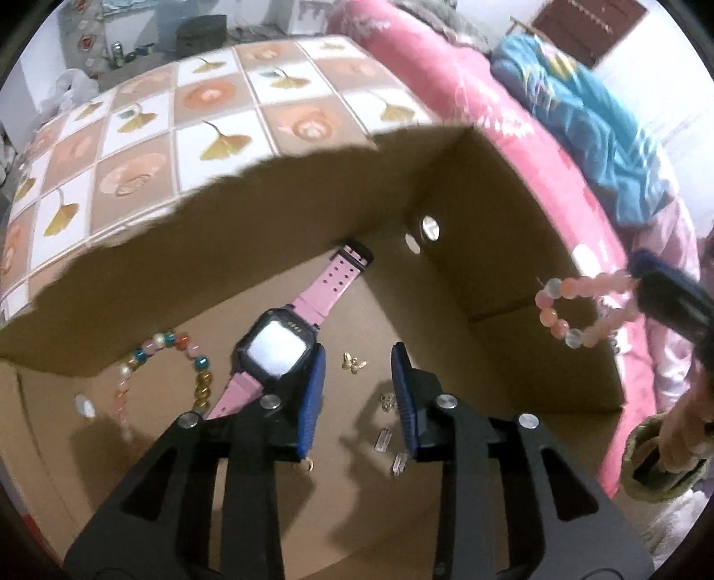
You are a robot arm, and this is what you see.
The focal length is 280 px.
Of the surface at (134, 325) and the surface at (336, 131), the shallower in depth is the surface at (134, 325).
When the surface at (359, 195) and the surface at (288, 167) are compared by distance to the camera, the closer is the surface at (288, 167).
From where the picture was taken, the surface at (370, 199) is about 16.1 cm away.
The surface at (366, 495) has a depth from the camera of 15.2 cm.
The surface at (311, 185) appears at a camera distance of 11.5 cm.
